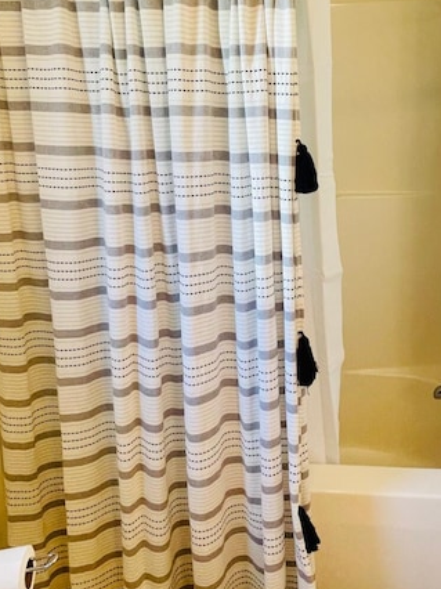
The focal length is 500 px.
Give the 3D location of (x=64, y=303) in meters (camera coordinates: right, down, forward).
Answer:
(-0.38, 0.01, 1.34)

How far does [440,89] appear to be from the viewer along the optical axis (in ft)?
5.91

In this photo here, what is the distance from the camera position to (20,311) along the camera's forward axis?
144 cm

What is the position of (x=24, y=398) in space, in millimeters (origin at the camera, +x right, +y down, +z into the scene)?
(-515, 265, 1507)

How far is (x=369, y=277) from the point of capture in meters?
2.11

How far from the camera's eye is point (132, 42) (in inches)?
43.6

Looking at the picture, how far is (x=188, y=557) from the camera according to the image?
1619mm

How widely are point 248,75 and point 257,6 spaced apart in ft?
0.50

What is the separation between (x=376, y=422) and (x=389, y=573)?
2.45 feet

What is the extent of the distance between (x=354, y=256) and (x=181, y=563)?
1242mm

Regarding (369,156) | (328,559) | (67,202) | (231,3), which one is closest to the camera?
(231,3)

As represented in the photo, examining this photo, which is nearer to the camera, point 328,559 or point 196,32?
point 196,32

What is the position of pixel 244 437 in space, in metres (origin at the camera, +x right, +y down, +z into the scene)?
(0.07, 0.36, 1.39)

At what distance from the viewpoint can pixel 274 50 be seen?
3.39 feet

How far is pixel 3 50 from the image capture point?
1224 mm

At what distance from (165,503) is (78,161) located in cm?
92

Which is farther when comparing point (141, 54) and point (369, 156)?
point (369, 156)

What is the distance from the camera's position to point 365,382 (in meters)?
2.18

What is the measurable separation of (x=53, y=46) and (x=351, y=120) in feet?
3.94

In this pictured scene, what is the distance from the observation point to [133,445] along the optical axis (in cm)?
140

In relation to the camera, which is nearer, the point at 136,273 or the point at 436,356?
the point at 136,273

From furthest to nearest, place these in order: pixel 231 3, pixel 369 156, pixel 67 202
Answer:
pixel 369 156, pixel 67 202, pixel 231 3

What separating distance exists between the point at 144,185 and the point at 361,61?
3.88 feet
